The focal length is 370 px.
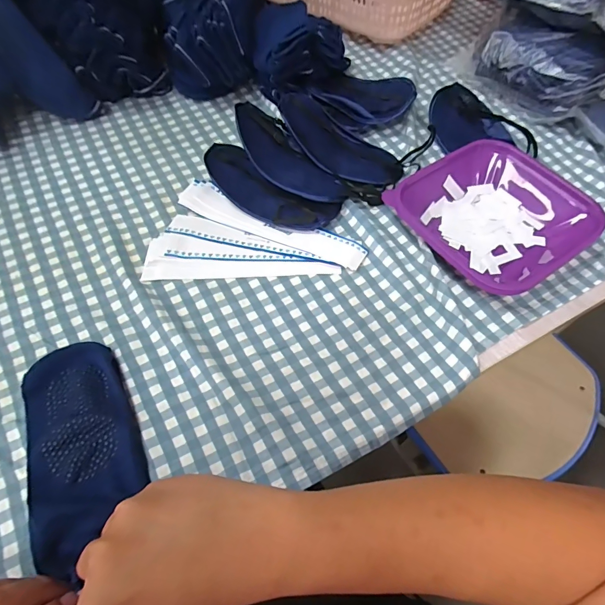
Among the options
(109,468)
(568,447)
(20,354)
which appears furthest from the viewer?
(568,447)

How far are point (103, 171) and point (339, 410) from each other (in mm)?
418

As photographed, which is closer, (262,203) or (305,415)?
(305,415)

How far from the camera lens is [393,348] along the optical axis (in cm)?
36.1

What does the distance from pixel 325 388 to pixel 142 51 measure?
491 mm

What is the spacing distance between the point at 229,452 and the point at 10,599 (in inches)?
6.13

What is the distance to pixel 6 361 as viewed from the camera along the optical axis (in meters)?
0.36

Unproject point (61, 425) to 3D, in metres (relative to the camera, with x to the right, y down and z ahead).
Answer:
(-0.201, 0.106, 0.317)

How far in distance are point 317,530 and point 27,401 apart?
28.8cm

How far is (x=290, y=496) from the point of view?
21.0cm

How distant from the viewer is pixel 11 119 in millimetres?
527

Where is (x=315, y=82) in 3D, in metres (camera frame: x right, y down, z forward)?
(0.021, -0.300, 0.551)

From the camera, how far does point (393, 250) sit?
0.42 meters

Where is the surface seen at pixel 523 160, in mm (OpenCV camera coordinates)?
(257, -161, 434)

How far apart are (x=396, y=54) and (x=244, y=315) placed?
0.51 metres

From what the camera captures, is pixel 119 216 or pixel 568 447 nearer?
pixel 119 216

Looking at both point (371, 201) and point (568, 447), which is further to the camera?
point (568, 447)

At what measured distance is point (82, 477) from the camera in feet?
0.98

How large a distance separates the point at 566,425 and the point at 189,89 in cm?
82.3

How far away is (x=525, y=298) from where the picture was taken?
1.264ft

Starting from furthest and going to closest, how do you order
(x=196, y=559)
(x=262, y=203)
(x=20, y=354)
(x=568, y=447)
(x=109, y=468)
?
(x=568, y=447), (x=262, y=203), (x=20, y=354), (x=109, y=468), (x=196, y=559)

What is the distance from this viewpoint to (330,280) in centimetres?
40.8

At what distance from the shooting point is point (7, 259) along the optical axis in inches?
16.82
